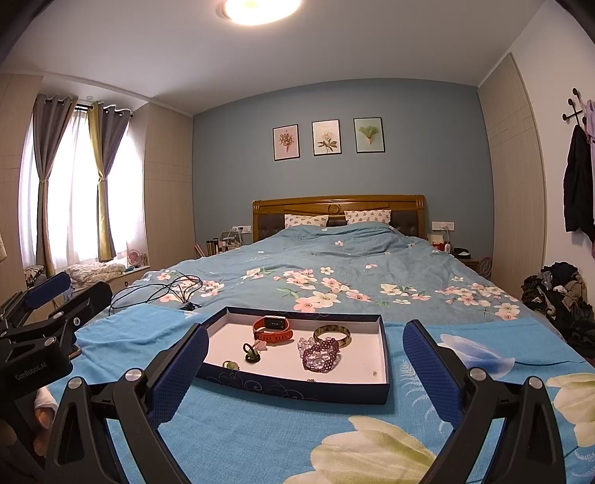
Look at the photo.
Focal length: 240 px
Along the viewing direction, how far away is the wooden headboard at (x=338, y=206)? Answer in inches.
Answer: Roughly 92.7 inches.
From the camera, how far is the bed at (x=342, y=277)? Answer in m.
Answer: Roughly 1.006 meters.
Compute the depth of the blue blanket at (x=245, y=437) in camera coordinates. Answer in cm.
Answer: Roughly 17.6 centimeters.
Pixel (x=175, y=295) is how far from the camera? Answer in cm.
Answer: Roughly 89.3 centimeters.
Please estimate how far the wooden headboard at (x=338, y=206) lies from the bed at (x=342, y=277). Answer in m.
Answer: Roughly 1.454 meters.
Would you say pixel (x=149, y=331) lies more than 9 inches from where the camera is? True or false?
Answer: True.
